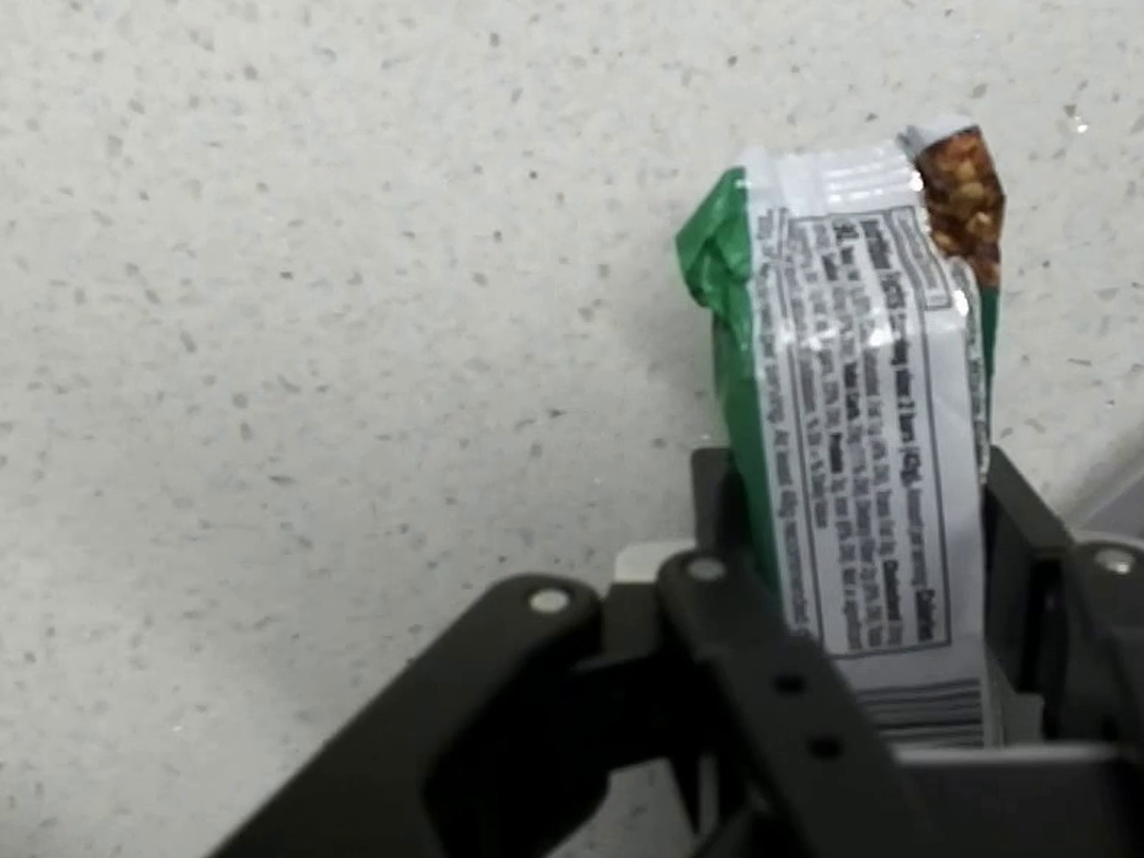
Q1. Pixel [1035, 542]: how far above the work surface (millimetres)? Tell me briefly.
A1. It's 75 mm up.

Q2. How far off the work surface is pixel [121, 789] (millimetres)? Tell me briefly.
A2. Its height is 0 mm.

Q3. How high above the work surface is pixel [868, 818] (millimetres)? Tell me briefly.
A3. It's 133 mm up.

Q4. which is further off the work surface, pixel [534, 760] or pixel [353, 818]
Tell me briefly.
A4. Pixel [353, 818] is higher.

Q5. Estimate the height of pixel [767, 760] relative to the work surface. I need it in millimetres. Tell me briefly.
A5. Its height is 125 mm.

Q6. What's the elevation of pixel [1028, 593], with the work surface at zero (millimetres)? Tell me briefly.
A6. Its height is 75 mm.

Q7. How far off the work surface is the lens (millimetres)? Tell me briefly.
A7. It's 201 mm up.

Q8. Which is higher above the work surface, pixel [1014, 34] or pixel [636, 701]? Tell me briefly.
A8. It's pixel [636, 701].

